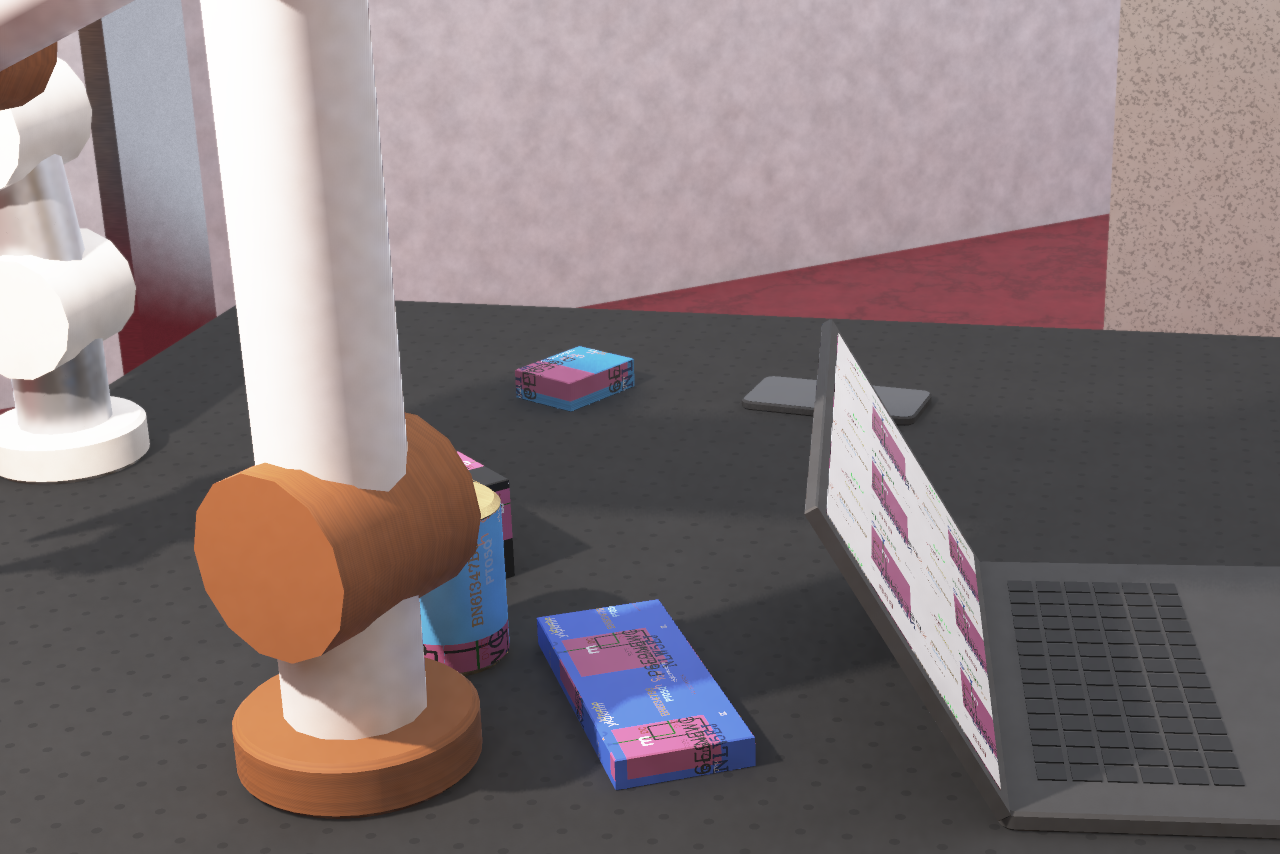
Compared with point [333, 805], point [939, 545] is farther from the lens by 17cm.
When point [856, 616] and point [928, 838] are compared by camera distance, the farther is point [856, 616].
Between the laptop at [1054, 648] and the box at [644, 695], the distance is 27cm.
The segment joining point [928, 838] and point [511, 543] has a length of 43cm.
